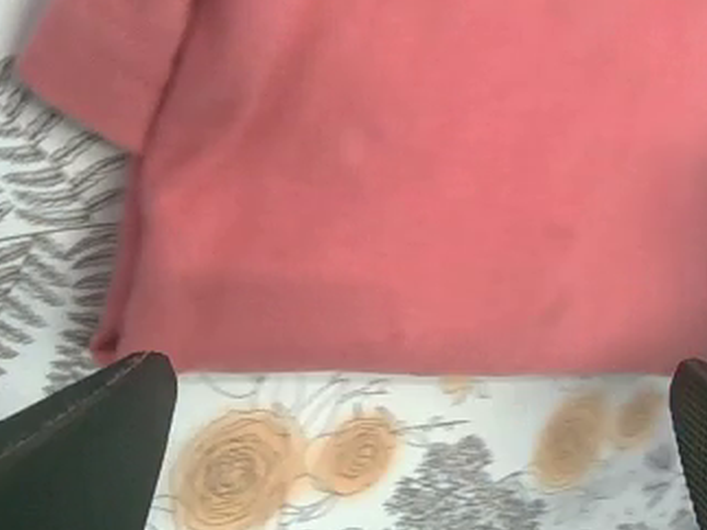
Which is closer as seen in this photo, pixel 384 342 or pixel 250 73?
pixel 250 73

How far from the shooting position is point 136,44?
6.89 inches

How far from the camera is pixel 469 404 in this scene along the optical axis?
0.29 metres

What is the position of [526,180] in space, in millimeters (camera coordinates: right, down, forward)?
(49, -24, 240)

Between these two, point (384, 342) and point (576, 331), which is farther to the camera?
point (576, 331)

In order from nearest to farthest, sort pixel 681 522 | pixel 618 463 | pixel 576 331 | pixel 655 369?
pixel 576 331 < pixel 655 369 < pixel 618 463 < pixel 681 522

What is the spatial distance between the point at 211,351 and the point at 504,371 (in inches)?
3.89

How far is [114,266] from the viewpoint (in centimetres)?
19.3

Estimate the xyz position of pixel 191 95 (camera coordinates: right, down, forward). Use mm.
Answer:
(-33, -35, 180)

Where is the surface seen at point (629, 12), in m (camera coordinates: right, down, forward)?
(0.081, -0.074, 0.247)

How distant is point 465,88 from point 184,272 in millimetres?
86

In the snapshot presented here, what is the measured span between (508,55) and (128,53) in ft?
0.33

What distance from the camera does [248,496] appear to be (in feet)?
0.80

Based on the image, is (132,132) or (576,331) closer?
(132,132)

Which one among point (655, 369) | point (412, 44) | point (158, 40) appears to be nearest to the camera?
point (158, 40)

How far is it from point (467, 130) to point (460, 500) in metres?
0.14

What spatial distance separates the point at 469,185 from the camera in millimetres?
228

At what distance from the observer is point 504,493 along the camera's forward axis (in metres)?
0.31

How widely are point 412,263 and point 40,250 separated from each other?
8.9cm

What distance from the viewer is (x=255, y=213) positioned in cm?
19.7

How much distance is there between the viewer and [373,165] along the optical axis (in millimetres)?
209

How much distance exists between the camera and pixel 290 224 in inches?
7.95
